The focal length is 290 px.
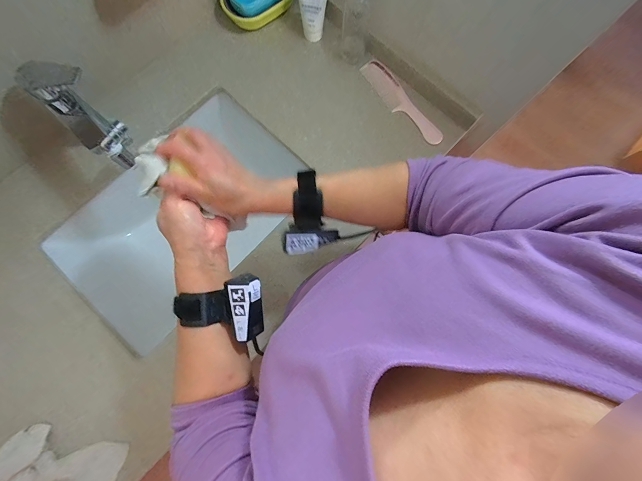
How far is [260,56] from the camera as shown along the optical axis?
0.60 m

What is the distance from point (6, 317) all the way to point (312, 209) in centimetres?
56.2

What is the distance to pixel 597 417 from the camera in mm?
116

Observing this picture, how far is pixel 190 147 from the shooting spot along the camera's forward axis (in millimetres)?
327

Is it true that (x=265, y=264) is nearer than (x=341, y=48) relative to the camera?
Yes

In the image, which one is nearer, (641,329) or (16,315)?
(641,329)

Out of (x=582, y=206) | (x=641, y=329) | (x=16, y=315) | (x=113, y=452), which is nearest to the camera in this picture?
(x=641, y=329)

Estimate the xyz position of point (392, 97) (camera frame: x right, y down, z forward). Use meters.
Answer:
(0.142, -0.284, 0.572)

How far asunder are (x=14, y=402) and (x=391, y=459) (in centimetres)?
63.3

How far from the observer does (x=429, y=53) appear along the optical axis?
1.624 feet

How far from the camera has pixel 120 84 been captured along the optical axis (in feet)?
1.77

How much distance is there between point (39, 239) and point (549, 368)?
71.9 centimetres

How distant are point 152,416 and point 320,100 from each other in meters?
0.63

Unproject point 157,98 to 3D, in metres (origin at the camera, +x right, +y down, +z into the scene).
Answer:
(-0.333, -0.289, 0.585)

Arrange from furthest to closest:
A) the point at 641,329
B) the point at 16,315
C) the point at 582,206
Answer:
1. the point at 16,315
2. the point at 582,206
3. the point at 641,329

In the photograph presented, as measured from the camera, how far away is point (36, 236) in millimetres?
514

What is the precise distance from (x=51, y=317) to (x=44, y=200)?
0.21 meters

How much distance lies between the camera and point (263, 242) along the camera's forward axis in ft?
1.67

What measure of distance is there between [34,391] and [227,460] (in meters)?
0.47

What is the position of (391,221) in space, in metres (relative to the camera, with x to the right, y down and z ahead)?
(0.081, -0.022, 0.333)

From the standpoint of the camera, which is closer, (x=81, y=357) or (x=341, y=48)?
(x=81, y=357)

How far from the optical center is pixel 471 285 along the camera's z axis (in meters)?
0.18

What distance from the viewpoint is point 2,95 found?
0.44m
